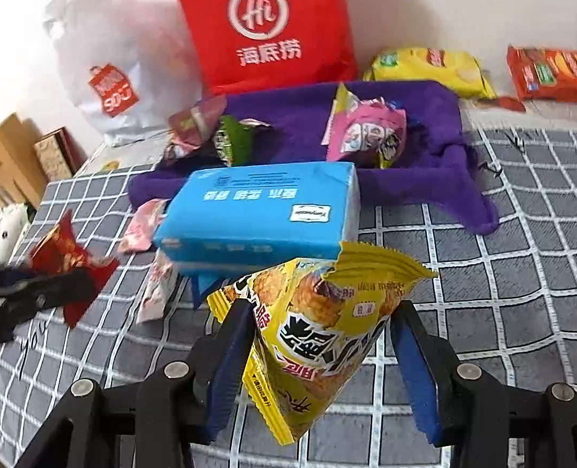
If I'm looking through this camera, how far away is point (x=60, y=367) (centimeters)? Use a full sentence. In camera coordinates, point (x=60, y=367) has a depth of 24.8cm.
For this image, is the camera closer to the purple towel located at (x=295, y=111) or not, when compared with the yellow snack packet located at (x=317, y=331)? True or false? False.
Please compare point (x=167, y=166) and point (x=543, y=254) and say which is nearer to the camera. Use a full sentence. Of point (x=543, y=254) and point (x=167, y=166), the one nearer the lens is point (x=543, y=254).
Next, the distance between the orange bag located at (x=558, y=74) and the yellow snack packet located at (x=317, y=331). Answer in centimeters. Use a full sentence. The distance from the orange bag located at (x=558, y=74) to the yellow snack packet located at (x=317, y=331) is 54.1cm.
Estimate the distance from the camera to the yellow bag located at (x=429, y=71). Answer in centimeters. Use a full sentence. The yellow bag located at (x=429, y=71) sits 39.2cm from the camera.
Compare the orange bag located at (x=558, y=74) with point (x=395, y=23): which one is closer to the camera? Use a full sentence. Weighing the orange bag located at (x=558, y=74) against point (x=395, y=23) for camera distance, the nearer is the orange bag located at (x=558, y=74).
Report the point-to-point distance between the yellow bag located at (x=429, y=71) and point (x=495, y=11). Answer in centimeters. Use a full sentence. A string stretched from the yellow bag located at (x=429, y=71) to point (x=495, y=11) would measure 19.2cm.
